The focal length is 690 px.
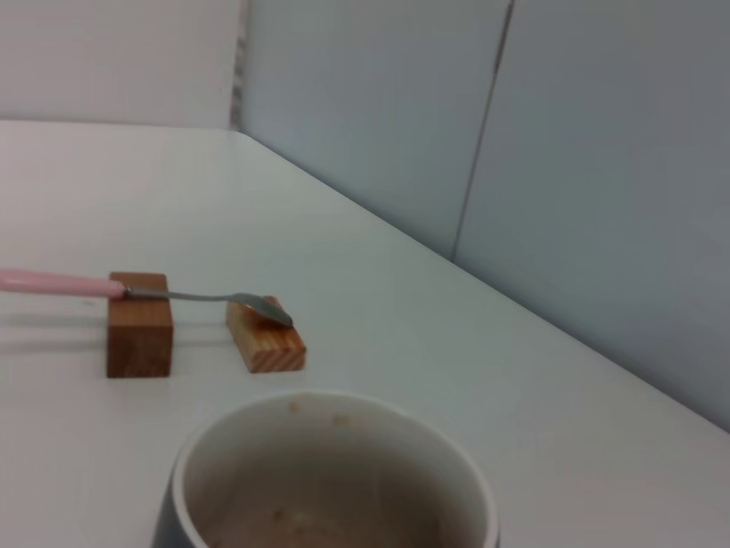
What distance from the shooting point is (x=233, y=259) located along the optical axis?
503 millimetres

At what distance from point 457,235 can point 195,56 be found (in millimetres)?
420

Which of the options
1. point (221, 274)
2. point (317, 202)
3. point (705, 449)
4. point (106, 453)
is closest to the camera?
point (106, 453)

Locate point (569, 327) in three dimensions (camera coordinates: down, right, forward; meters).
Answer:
(0.037, 0.142, 0.499)

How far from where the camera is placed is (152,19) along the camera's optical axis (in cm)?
76.5

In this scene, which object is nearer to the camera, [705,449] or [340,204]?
[705,449]

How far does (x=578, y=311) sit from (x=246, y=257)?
0.798ft

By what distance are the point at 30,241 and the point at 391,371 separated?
26.2 cm

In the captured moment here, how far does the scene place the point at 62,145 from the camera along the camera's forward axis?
0.676 m

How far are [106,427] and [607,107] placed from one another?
355 mm

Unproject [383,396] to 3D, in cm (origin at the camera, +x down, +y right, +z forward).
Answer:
(6.5, 0.6, 37.3)

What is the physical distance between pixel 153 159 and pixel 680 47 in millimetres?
490

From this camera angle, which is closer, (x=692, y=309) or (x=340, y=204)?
(x=692, y=309)

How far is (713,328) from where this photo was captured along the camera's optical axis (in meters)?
0.413

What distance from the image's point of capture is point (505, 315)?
505 mm

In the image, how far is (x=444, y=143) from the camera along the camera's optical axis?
0.584 m

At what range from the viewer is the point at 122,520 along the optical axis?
26.1 centimetres

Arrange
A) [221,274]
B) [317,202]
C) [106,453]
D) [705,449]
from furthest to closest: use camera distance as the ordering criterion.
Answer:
[317,202]
[221,274]
[705,449]
[106,453]

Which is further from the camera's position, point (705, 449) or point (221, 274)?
point (221, 274)

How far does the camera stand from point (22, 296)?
39.8cm

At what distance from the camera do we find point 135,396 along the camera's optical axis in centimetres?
33.2

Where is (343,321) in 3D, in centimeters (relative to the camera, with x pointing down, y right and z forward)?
(3.0, -1.9, 44.7)

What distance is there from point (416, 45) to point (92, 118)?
1.279ft
